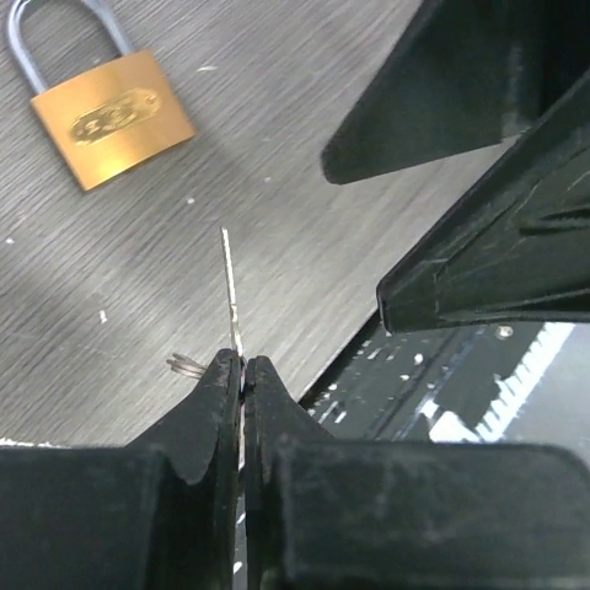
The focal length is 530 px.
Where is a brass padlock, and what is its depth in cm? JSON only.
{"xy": [112, 116], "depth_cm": 26.1}
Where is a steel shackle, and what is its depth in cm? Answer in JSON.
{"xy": [123, 46], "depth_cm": 27.6}
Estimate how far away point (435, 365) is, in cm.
35.4
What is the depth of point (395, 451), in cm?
3.4
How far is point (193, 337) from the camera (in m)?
0.292
